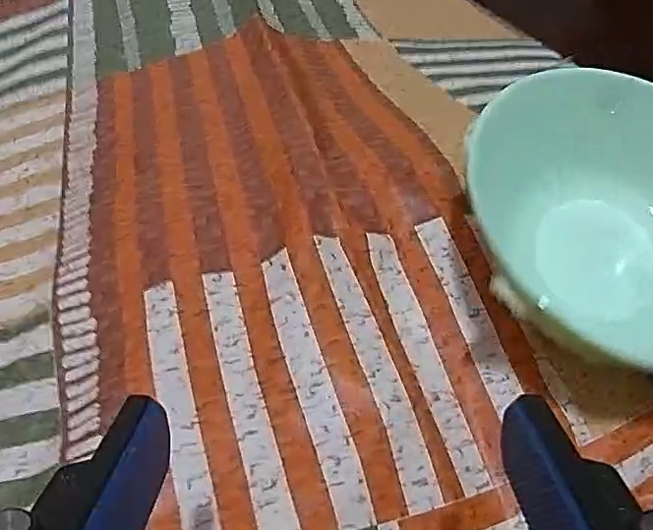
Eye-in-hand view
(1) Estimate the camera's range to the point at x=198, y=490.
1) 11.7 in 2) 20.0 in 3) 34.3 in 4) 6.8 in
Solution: 4
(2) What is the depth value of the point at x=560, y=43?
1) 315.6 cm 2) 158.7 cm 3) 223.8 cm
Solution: 2
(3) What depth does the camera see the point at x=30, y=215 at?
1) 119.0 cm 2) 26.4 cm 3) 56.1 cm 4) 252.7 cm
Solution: 2
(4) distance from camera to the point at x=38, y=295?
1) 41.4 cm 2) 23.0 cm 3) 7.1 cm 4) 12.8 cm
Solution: 2
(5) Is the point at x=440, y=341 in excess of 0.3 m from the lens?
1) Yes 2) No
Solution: 2
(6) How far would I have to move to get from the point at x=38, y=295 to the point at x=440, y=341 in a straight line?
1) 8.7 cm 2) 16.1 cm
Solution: 2
